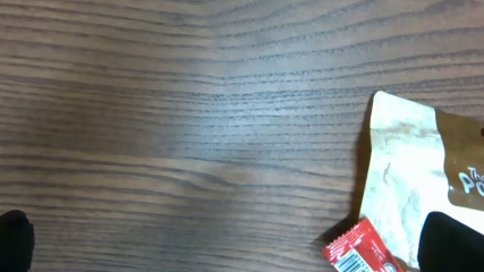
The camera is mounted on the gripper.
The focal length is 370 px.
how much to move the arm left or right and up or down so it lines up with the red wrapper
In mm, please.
Right 81 millimetres, down 101 millimetres.
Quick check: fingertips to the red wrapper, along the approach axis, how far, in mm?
81 millimetres.
